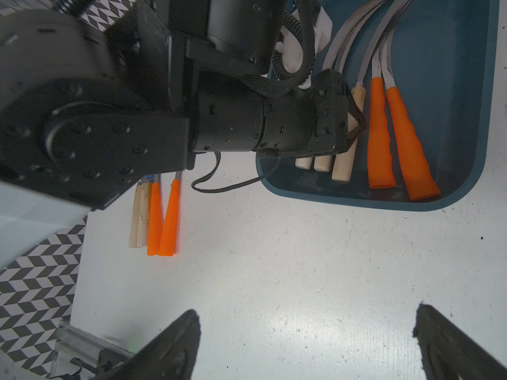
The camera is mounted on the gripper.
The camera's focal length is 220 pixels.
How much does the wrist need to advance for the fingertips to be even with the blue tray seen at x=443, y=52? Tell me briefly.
Approximately 250 mm.
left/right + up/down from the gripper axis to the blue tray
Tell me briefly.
Roughly 188 mm to the right and 113 mm up.
